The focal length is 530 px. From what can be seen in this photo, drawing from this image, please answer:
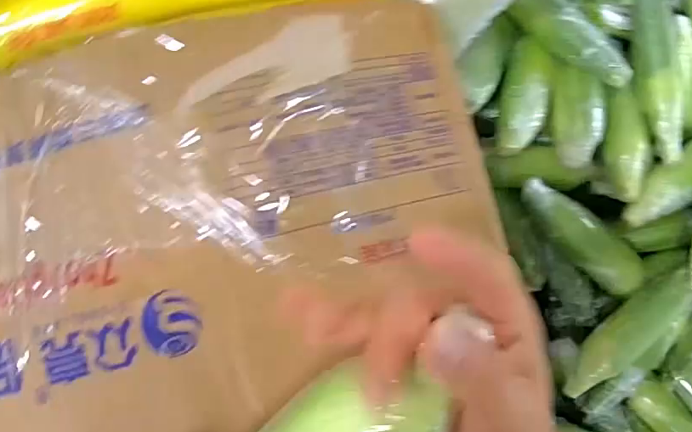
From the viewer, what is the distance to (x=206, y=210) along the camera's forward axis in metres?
0.329

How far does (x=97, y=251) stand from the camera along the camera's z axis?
1.026 ft

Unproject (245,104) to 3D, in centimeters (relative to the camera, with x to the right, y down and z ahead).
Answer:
(-7.2, -7.6, 35.3)

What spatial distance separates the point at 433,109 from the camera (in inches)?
14.96

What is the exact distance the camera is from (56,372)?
0.287 metres

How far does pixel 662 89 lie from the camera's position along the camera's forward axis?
50.4 centimetres

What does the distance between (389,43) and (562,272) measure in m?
0.349

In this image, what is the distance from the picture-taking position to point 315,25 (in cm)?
37.6

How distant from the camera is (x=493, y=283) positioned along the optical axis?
0.184 m

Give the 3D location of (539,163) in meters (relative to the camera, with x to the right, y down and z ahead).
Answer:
(0.210, -0.061, 0.548)

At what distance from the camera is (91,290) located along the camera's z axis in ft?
1.003

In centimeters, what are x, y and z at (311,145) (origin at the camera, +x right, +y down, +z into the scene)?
(-2.4, -4.8, 35.3)

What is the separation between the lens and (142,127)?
1.092ft
